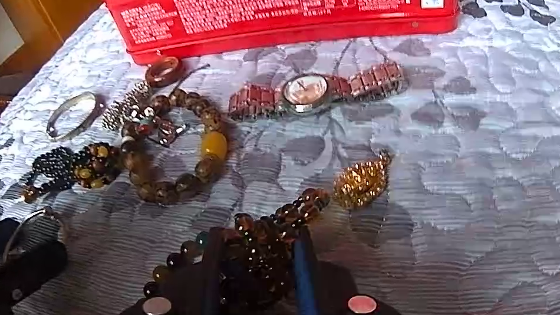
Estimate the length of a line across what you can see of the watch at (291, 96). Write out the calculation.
Physical span ≈ 9.7 cm
Opposite edges: (228, 109), (402, 74)
Span in pixels = √((402 − 228)² + (109 − 74)²) = 177 px
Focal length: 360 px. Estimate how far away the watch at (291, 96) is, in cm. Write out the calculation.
Distance from the camera = focal length × physical span ÷ span in pixels = 360 × 9.7 ÷ 177 = 19.7 cm
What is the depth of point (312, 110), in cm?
18.8
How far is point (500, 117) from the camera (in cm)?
15.5
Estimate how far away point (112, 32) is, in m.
0.345
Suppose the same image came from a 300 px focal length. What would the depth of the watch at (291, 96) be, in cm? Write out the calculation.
Distance from the camera = focal length × physical span ÷ span in pixels = 300 × 9.7 ÷ 177 = 16.4 cm
